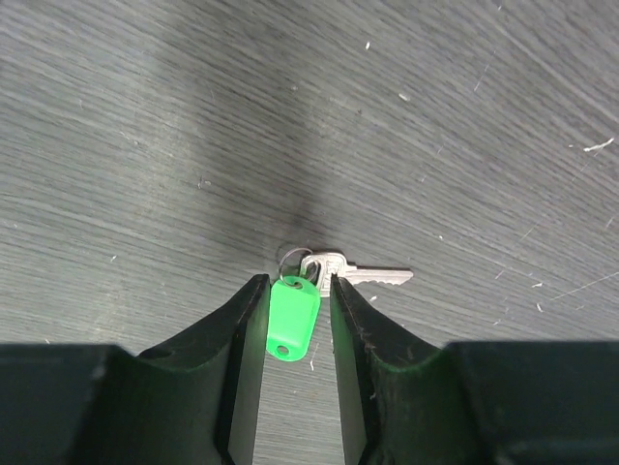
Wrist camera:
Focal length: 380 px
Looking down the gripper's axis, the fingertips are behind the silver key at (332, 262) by 1.4 centimeters.
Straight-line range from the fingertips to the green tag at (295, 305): 1.9 centimeters.
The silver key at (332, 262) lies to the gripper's right.
